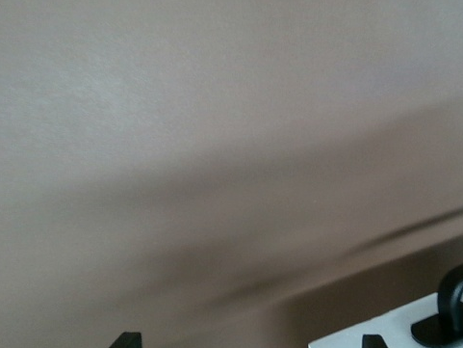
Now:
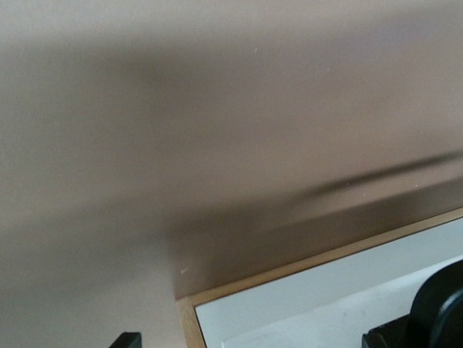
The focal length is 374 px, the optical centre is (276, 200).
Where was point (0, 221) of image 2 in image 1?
[157, 333]
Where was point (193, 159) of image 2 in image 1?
[280, 277]
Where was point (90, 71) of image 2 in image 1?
[215, 229]
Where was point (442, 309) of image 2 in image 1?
moved
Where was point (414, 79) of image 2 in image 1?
[431, 198]
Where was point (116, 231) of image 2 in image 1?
[229, 335]
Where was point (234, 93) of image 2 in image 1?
[304, 229]
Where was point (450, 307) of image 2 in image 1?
moved
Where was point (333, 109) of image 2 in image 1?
[374, 228]
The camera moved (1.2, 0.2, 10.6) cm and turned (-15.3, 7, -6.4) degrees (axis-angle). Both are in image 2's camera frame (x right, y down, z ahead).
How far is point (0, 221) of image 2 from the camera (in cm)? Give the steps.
Same point in image 1: (157, 333)
Lens distortion: small
Without the rotation = (157, 333) rotated by (15.3, -7, 6.4) degrees = (103, 215)
Disparity in x = 103 − 0 = 103 px
Pixels from centre = 103 − 276 = -173 px
Depth = (focal length × move right − pixels from centre × move ahead) ÷ disparity = (374 × 1.2 − (-173) × 10.6) ÷ 103 = (448.8 − (-1833.8)) ÷ 103 = 2282.6 ÷ 103 = 22.2 cm
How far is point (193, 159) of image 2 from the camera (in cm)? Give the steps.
Same point in image 1: (280, 277)
Lens distortion: small
Without the rotation = (280, 277) rotated by (15.3, -7, 6.4) degrees = (231, 174)
Disparity in x = 231 − 193 = 38 px
Pixels from centre = 231 − 276 = -45 px
Depth = (focal length × move right − pixels from centre × move ahead) ÷ disparity = (374 × 1.2 − (-45) × 10.6) ÷ 38 = (448.8 − (-477)) ÷ 38 = 925.8 ÷ 38 = 24.4 cm
